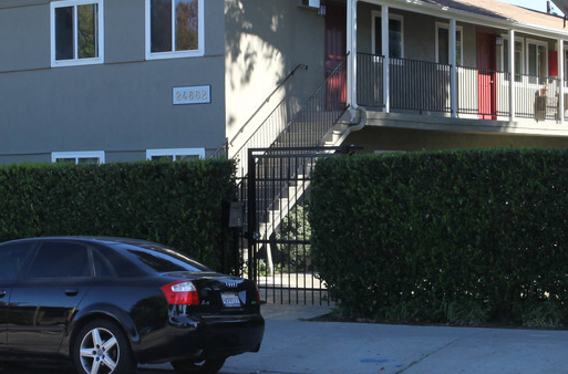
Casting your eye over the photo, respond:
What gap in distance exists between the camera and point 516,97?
90.9ft

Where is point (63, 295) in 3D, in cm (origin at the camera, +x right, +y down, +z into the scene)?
(-215, 106, 1144)

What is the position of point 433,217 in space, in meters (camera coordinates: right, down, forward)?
(1.89, 0.38, 14.51)

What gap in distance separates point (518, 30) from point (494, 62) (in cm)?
116

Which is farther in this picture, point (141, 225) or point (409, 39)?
point (409, 39)

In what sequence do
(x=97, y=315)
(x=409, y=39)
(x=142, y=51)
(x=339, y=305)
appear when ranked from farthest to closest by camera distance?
(x=409, y=39), (x=142, y=51), (x=339, y=305), (x=97, y=315)

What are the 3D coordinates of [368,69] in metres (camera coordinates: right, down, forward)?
(1.69, -2.37, 22.94)

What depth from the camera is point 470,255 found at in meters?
14.3

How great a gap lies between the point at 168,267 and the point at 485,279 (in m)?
4.57

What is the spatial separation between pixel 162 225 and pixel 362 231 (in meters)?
3.08

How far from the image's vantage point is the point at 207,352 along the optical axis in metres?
11.2

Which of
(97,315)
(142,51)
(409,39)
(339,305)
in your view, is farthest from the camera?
(409,39)

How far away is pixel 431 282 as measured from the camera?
14677 mm

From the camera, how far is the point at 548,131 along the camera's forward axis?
1100 inches

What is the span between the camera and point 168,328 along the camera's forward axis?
10956 mm

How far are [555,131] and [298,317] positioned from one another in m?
14.6

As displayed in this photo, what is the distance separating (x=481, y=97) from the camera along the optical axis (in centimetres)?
2729

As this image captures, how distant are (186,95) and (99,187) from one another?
17.2ft

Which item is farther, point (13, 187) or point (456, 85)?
point (456, 85)

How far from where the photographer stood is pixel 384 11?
23.1m

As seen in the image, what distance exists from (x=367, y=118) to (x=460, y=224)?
7.87 m

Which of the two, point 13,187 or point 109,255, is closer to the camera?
point 109,255

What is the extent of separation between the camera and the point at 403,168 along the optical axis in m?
14.7
